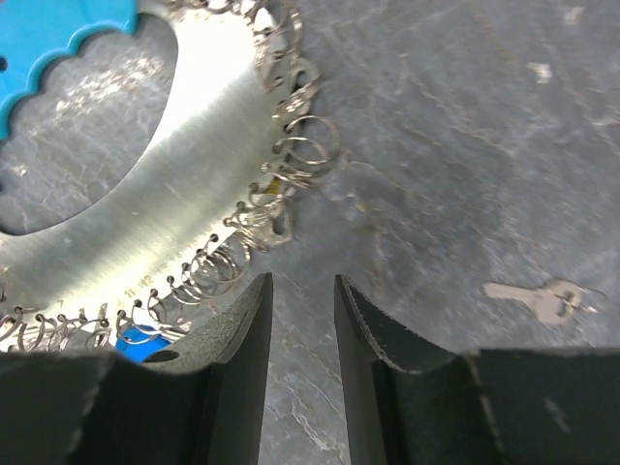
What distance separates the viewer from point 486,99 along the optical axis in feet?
0.555

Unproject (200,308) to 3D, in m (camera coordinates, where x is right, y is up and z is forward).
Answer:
(-0.052, -0.036, 0.182)

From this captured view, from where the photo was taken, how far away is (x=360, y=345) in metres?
0.084

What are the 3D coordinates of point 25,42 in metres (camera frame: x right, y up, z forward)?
(-0.109, 0.074, 0.145)

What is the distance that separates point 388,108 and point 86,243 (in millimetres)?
148

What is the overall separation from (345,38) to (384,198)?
7.1cm

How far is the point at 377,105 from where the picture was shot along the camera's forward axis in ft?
0.544

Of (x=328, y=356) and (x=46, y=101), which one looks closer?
(x=46, y=101)

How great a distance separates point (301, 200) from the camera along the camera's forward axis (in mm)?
173

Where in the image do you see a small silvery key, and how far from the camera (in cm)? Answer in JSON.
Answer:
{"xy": [542, 298], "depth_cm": 19.7}

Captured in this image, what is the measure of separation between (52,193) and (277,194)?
0.321ft

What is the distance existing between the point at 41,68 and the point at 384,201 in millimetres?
153

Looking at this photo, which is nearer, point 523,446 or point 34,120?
point 523,446

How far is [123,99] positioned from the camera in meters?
0.157

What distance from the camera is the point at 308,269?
182 mm

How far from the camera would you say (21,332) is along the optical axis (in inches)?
6.97

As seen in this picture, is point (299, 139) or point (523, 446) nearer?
point (523, 446)

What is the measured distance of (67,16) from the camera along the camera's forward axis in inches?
5.69
